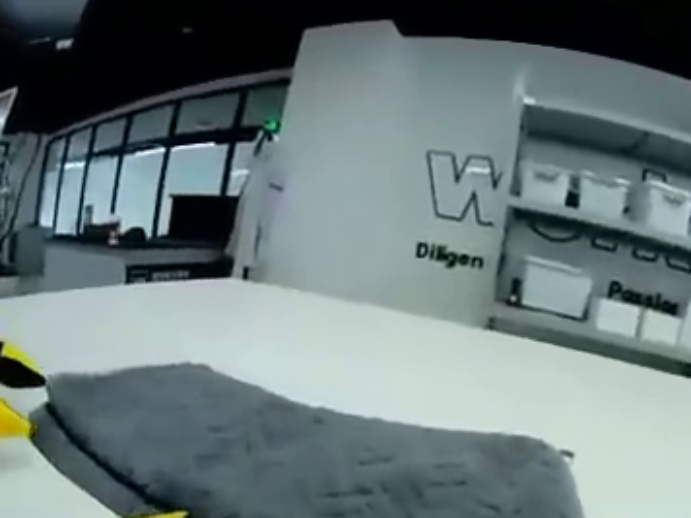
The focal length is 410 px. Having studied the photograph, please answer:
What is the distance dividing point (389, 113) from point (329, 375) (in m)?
2.635

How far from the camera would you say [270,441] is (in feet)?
0.762

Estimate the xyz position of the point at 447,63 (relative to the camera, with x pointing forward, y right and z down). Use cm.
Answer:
(266.1, 68.0, -144.4)

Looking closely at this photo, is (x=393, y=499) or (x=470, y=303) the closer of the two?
(x=393, y=499)

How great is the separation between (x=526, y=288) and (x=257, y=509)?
2146 mm

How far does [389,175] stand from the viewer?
2.787m

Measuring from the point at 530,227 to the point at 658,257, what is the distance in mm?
882

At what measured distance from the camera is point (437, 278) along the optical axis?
8.675 ft

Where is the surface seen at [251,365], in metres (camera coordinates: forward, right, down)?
(0.452, -0.110, 0.119)

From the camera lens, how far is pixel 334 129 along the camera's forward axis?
9.518ft

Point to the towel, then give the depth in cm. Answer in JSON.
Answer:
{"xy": [325, 485], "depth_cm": 19.2}

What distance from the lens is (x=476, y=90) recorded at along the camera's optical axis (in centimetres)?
258.3

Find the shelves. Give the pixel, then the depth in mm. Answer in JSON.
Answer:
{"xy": [616, 243], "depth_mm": 2173}

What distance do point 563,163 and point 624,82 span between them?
2.709 feet

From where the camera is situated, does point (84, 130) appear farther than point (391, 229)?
Yes

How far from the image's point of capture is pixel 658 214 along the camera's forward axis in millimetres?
1593

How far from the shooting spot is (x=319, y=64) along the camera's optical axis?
2.929m

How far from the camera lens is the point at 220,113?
4099 millimetres

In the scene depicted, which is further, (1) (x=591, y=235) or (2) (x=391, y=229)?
(2) (x=391, y=229)
